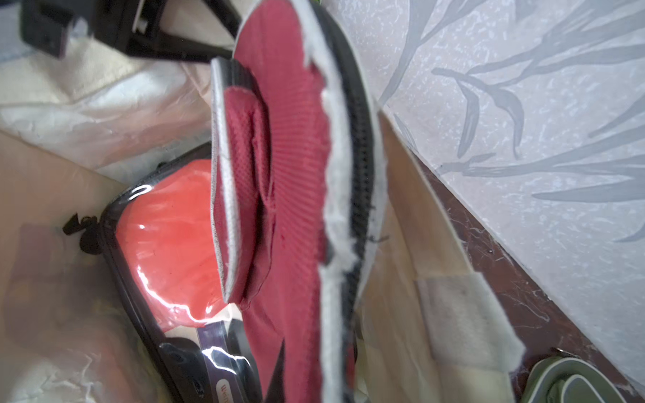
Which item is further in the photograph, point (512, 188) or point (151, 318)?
point (512, 188)

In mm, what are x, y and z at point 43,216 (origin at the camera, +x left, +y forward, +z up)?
(224, 178, -11)

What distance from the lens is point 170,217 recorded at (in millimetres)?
237

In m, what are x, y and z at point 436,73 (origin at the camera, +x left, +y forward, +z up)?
(-0.217, 0.483, 0.229)

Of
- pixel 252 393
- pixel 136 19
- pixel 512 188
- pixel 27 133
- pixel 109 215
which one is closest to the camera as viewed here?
pixel 136 19

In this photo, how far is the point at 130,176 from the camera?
0.251 metres

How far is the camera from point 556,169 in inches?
16.42

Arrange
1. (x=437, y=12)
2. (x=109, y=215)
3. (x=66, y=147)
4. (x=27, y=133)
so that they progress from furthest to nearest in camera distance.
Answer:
(x=437, y=12), (x=109, y=215), (x=66, y=147), (x=27, y=133)

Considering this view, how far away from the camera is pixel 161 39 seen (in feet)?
0.420

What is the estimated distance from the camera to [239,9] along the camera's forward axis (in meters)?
0.139

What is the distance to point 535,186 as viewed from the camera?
449 millimetres

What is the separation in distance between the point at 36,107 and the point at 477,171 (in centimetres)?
61.1

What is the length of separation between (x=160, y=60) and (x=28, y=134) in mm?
104

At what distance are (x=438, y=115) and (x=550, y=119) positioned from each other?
0.168 m

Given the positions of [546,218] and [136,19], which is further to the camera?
[546,218]

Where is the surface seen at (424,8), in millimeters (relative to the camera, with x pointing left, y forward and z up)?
(-180, 445, 319)

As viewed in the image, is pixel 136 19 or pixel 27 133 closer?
pixel 136 19

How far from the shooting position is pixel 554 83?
1.224 feet

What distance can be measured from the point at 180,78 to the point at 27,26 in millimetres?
74

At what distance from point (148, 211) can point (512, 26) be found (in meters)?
0.538

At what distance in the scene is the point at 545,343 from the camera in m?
0.443

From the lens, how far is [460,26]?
42.1 cm

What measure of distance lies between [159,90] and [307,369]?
0.596 feet
